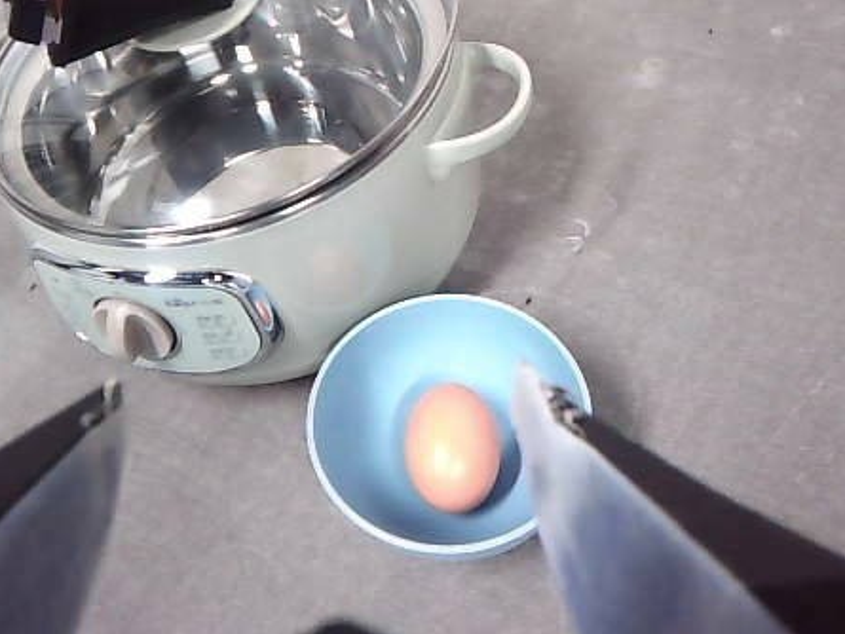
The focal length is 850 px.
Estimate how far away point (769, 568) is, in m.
0.08
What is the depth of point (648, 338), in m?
0.42
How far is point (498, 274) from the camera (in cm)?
46.7
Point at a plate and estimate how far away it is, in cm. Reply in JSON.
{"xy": [361, 384], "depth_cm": 39.9}
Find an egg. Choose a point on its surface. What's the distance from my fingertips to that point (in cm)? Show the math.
Where the fingertips would meet: pixel (327, 403), depth ≈ 13.4 cm
Egg: pixel (454, 447), depth ≈ 36.8 cm
Forward = object depth − fingertip depth = 36.8 − 13.4 = 23.4 cm
Right of the fingertips ≈ 5.4 cm
Down from the fingertips ≈ 6.4 cm
Straight-line distance = √(forward² + right² + down²) = √(23.4² + 5.4² + 6.4²) = 24.9 cm
